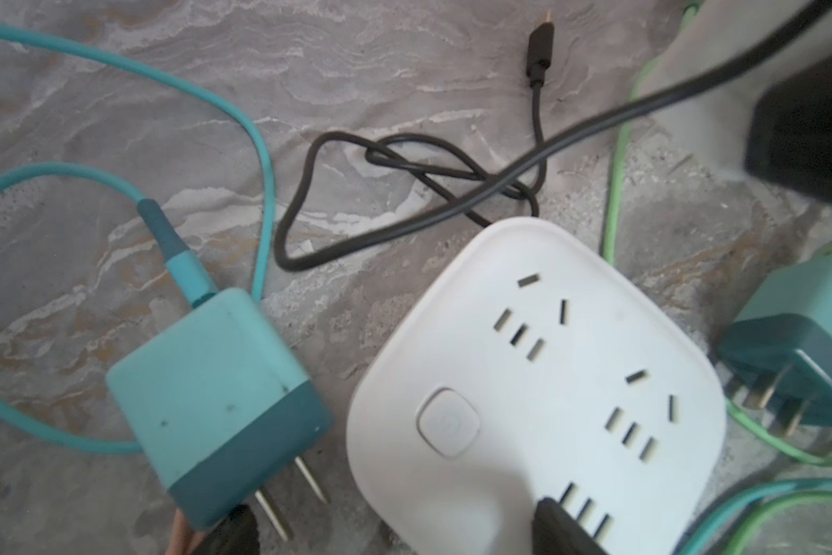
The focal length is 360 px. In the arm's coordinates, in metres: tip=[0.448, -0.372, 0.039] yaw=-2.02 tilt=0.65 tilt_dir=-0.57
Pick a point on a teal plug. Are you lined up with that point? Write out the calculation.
Teal plug: pixel (213, 404)
Going straight down, the gripper lands at: (391, 521)
Error right in the picture ≈ -0.045 m
Error up in the picture ≈ 0.029 m
Picture right, in the arm's axes = (cos(yaw), sin(yaw)) = (cos(-2.02), sin(-2.02)) = (-0.434, -0.901)
Picture up, in the arm's axes = (-sin(yaw), cos(yaw)) = (0.901, -0.434)
Move = error right × picture right + error up × picture up = -0.045 × (-0.434, -0.901) + 0.029 × (0.901, -0.434) = (0.046, 0.028) m
Target = tip + move = (0.448, -0.372) + (0.046, 0.028) = (0.494, -0.344) m
Distance to move = √(0.046² + 0.028²) = 0.054 m
Lined up (within 0.02 m)? 0.054 ≥ 0.02, so no
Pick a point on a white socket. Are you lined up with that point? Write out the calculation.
White socket: pixel (528, 388)
Going straight down, the gripper lands at: (391, 521)
Error right in the picture ≈ 0.040 m
Error up in the picture ≈ 0.033 m
Picture right, in the arm's axes = (cos(yaw), sin(yaw)) = (cos(-2.02), sin(-2.02)) = (-0.434, -0.901)
Picture up, in the arm's axes = (-sin(yaw), cos(yaw)) = (0.901, -0.434)
Move = error right × picture right + error up × picture up = 0.040 × (-0.434, -0.901) + 0.033 × (0.901, -0.434) = (0.012, -0.050) m
Target = tip + move = (0.448, -0.372) + (0.012, -0.050) = (0.460, -0.422) m
Distance to move = √(0.012² + (-0.050)²) = 0.051 m
Lined up (within 0.02 m)? 0.051 ≥ 0.02, so no
